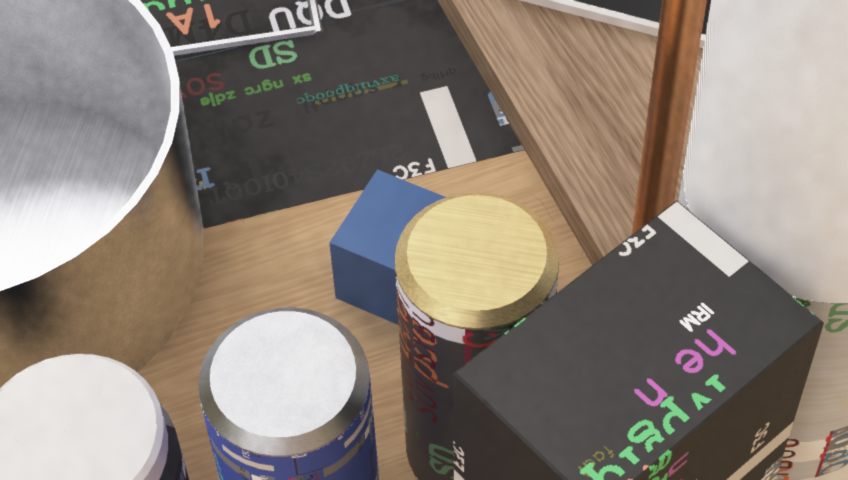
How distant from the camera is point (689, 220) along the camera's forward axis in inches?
20.79

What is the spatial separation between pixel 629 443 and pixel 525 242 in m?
0.104

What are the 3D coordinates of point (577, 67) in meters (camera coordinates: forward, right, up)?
(0.765, 0.066, 0.074)

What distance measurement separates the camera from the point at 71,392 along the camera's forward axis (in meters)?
0.577

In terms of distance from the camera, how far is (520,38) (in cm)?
77.5

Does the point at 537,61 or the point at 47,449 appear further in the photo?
the point at 537,61

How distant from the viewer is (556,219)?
2.430 ft

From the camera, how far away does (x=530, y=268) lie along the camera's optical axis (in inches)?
22.26

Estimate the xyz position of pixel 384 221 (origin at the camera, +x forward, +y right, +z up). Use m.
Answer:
(0.693, -0.015, 0.007)

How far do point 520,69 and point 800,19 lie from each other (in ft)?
1.008

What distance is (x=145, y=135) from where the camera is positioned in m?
0.762

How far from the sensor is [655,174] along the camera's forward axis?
1.991 feet

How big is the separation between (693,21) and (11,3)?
313mm

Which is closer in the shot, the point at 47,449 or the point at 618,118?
the point at 47,449

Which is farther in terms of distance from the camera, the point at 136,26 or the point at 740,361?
the point at 136,26

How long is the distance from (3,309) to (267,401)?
0.429 ft

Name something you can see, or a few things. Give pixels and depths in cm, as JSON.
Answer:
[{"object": "hex key", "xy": [257, 38], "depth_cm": 79.6}]

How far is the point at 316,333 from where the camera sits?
55.3 centimetres
